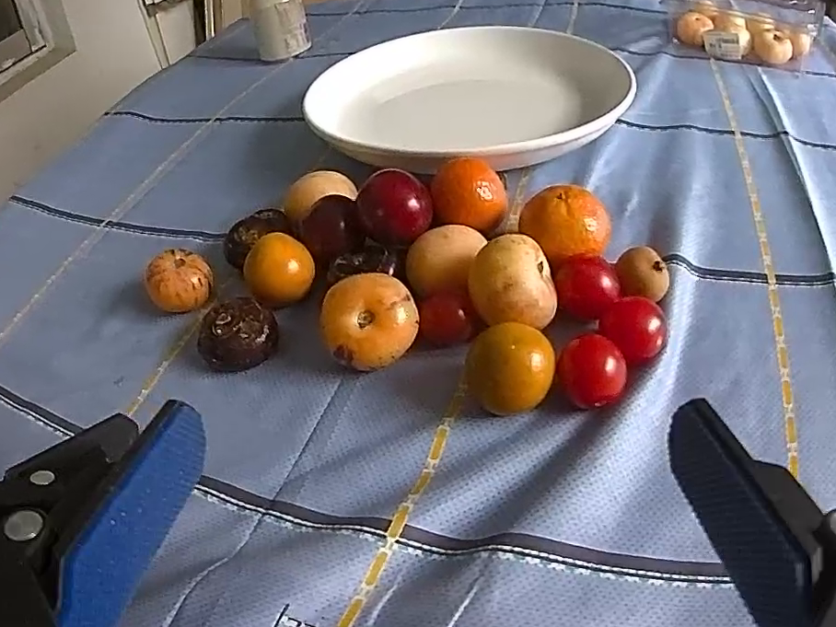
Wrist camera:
Imagine a barrier running down the left edge of the frame. Which would be nearer to it sideways, the dark brown wrinkled fruit at <237, 333> or the orange-yellow fruit at <513, 363>? -> the dark brown wrinkled fruit
With x set to the drink can at <277, 13>'s center column, would img[:, :x] contain the orange-yellow fruit at <513, 363>'s center? -> no
To slide the dark brown wrinkled fruit at <237, 333> away from the centre of the photo, which side of it should I push, left or right? -> right
Stretching a string straight from the camera to each, which of the drink can at <277, 13> or the orange-yellow fruit at <513, 363> needs more string? -> the drink can
